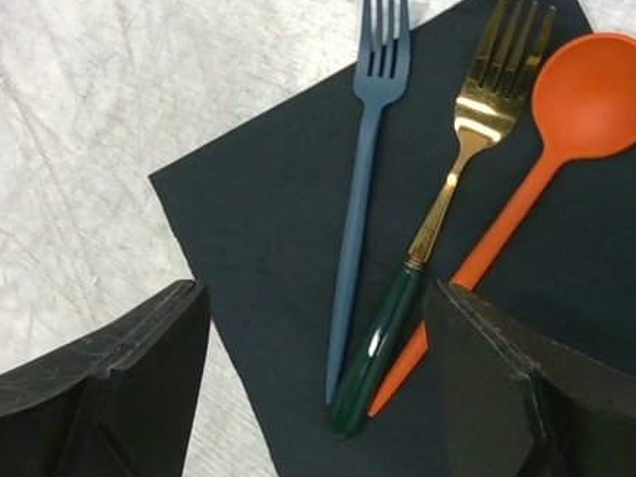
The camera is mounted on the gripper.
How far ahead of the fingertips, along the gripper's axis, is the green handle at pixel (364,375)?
23 millimeters
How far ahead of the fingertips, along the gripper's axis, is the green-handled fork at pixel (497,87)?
97 millimeters
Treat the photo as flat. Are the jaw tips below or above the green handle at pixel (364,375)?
above
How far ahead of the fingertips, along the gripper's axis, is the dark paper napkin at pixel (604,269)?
40 millimeters
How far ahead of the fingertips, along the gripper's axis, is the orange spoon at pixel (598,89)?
81 millimeters
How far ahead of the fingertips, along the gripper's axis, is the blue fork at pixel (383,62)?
122 millimeters
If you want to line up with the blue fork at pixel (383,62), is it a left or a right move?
right
